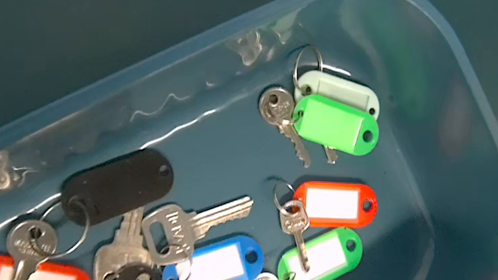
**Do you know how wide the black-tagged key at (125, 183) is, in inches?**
0.9 inches

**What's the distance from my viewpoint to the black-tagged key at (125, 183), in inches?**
The camera is 7.9 inches from the black-tagged key at (125, 183).

